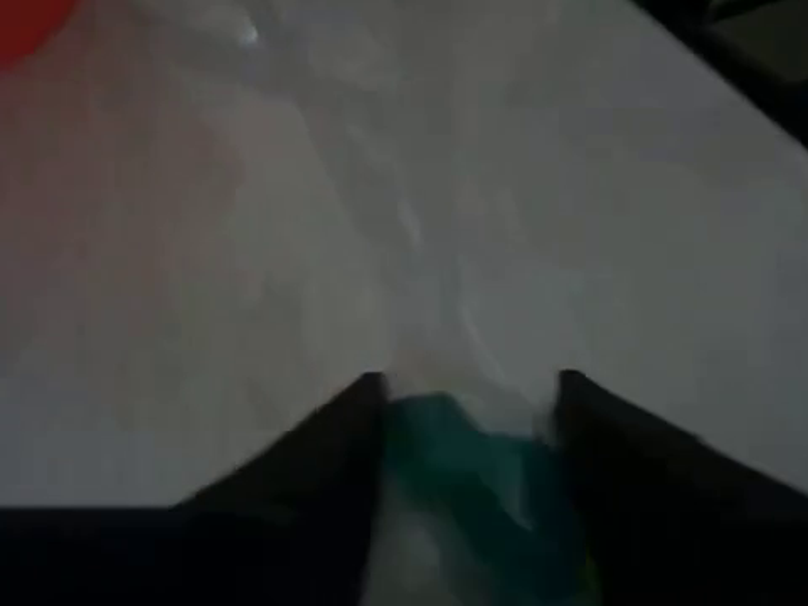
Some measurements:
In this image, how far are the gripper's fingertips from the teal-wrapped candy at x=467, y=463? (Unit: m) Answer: 0.014 metres
